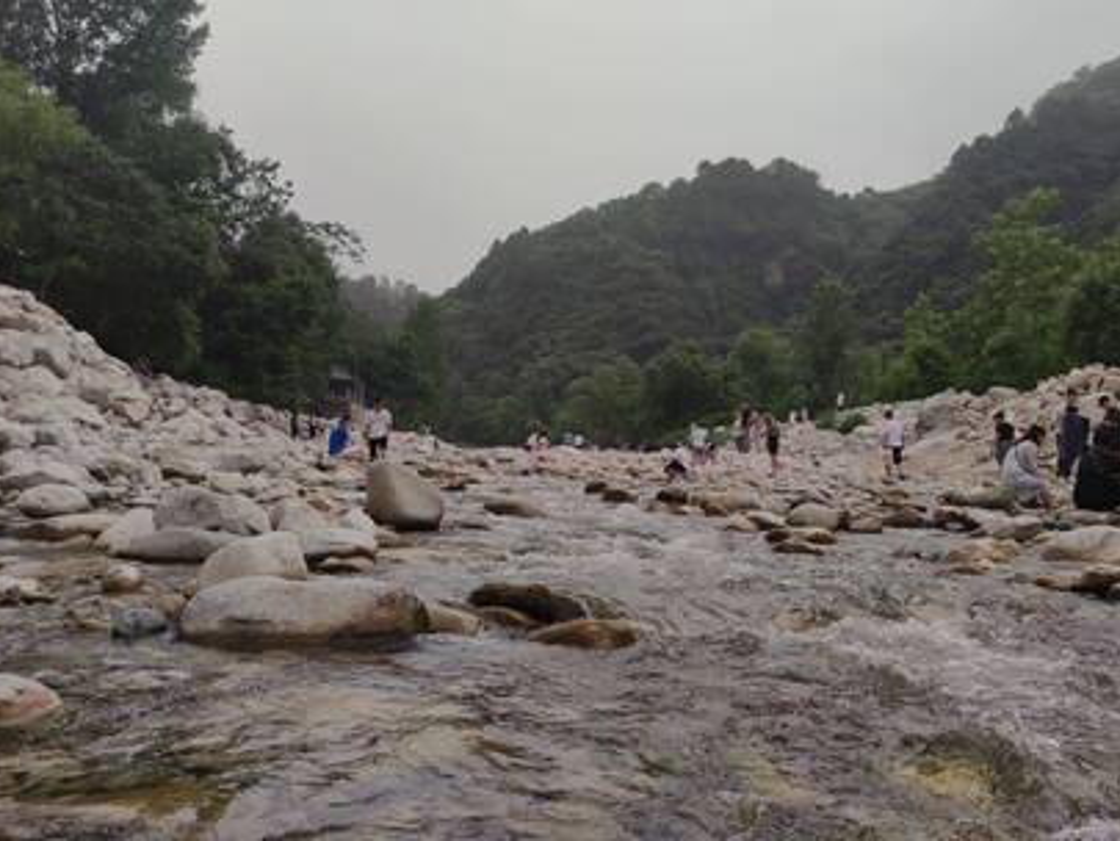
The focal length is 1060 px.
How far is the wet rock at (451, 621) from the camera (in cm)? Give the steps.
Endpoints: (426, 617), (483, 621)
Actual size ≈ 34.8 cm
Size in the image = √((483 − 426)² + (621 − 617)²) = 57 px
Distance = focal length × actual size / size in the image = 1060 × 34.8 / 57 = 647.2 cm
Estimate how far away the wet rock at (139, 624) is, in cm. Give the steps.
Endpoints: (110, 623), (169, 621)
Actual size ≈ 32.7 cm
Size in the image = √((169 − 110)² + (623 − 621)²) = 59 px
Distance = focal length × actual size / size in the image = 1060 × 32.7 / 59 = 587.5 cm
